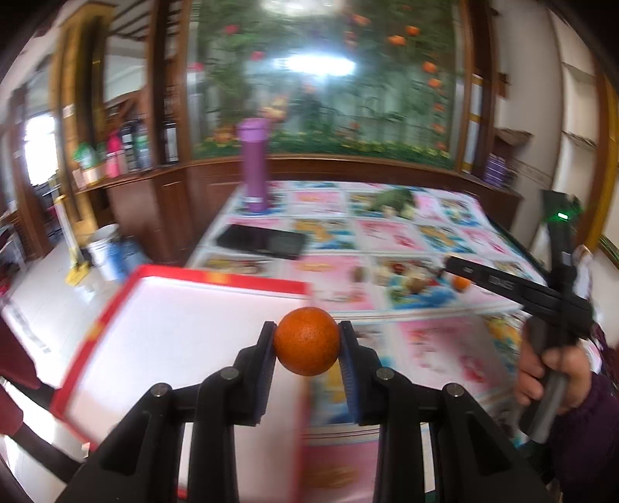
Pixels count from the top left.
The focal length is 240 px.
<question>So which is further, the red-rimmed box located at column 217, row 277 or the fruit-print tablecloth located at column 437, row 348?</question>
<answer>the red-rimmed box</answer>
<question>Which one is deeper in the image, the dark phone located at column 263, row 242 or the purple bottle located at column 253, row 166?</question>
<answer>the purple bottle</answer>
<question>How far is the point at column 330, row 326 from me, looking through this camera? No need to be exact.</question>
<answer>0.10 metres</answer>
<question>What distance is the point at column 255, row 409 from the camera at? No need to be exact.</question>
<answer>0.06 metres</answer>
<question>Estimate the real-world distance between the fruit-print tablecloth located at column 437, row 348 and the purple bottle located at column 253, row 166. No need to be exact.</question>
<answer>0.50 metres</answer>
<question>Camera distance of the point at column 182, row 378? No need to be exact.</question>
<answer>0.20 metres</answer>
